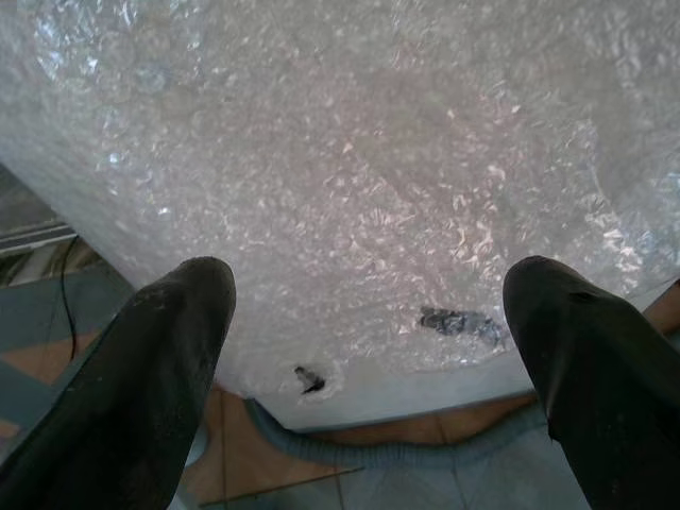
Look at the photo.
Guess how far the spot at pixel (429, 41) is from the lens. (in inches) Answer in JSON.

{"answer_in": 5.9}

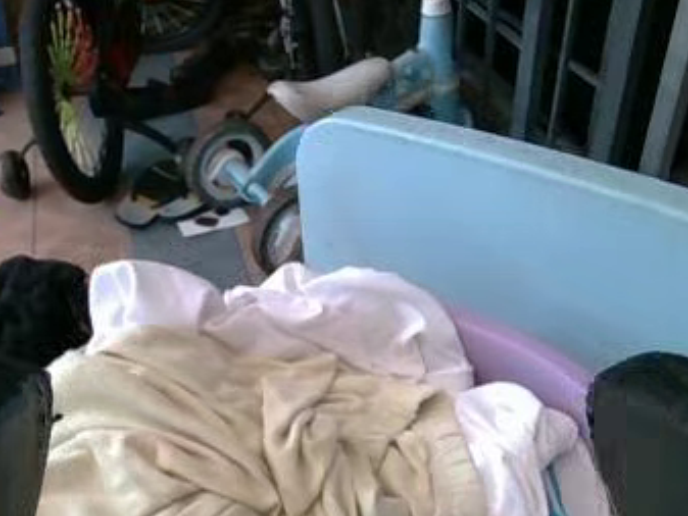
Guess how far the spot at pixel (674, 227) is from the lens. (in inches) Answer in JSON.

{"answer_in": 15.8}

